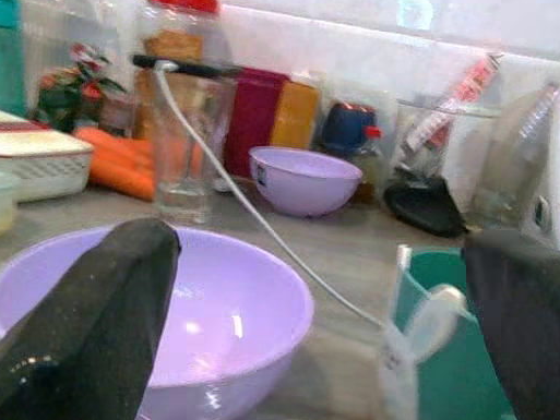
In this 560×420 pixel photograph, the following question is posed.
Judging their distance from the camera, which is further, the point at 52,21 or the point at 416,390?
the point at 52,21

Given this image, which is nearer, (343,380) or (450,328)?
(450,328)

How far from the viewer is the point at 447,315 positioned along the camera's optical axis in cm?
17.2

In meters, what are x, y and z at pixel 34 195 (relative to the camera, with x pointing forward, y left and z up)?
(0.446, 0.244, 0.014)

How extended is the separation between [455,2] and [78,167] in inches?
21.94

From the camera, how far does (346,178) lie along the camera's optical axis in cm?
52.1

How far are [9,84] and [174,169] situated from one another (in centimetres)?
33.6

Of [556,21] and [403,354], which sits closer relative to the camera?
[403,354]

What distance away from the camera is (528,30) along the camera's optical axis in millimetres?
625

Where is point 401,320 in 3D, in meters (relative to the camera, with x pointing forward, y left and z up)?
(0.202, -0.056, -0.051)

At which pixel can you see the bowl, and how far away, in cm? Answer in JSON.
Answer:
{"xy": [188, 330], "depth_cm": 25.9}

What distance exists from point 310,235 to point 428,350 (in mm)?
322

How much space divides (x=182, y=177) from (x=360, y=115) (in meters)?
0.293

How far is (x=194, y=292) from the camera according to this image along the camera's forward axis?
27.3cm

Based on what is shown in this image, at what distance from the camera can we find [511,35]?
632 mm

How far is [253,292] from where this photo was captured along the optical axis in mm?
262

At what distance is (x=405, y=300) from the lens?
0.199 metres

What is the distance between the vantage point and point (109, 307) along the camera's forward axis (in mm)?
64
